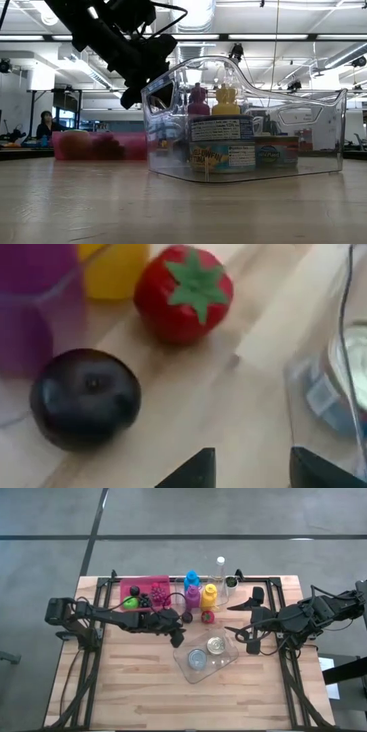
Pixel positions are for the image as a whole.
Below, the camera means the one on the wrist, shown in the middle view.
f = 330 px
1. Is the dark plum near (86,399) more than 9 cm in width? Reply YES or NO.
NO
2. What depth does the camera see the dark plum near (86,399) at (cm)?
16.3 cm
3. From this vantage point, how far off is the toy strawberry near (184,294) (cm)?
20.7 cm
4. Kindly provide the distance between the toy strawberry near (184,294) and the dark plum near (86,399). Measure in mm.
90 mm
